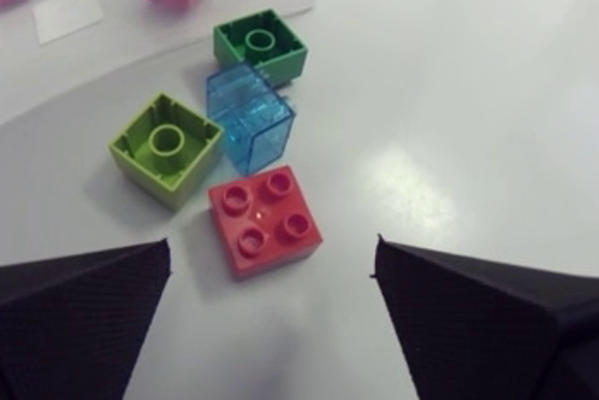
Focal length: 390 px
Q: Which one is farther, camera-wise: the green brick at (255, 40) or the red duplo brick at (265, 226)?
A: the green brick
Q: gripper aperture needed for the red duplo brick at (265, 226)? A rough figure will do.
A: 32mm
Q: Give an estimate of the distance between the red duplo brick at (265, 226) and the green brick at (255, 40). A rough figure will do.
A: 90mm
